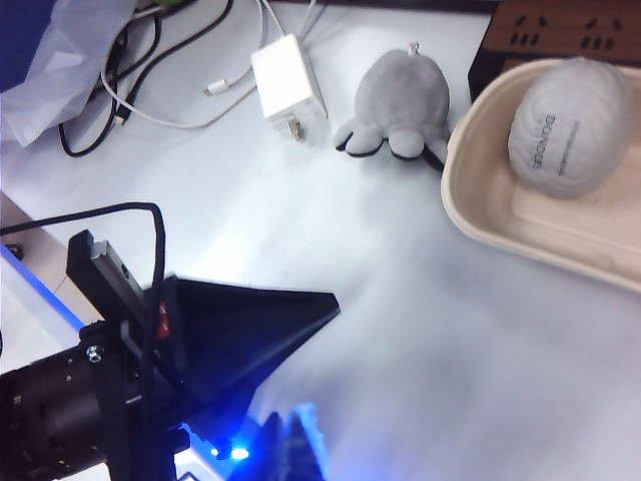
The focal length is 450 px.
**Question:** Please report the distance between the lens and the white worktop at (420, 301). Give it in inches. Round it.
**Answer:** It's roughly 12 inches from the lens.

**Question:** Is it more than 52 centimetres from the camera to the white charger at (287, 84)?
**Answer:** no

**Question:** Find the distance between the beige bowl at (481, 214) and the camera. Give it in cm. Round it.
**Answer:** The camera is 28 centimetres from the beige bowl at (481, 214).

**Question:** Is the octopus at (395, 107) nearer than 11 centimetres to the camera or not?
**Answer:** no

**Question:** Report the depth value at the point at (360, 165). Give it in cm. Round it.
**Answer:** The camera is 35 centimetres from the point at (360, 165).

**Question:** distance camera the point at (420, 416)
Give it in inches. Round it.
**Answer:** Close to 11 inches.

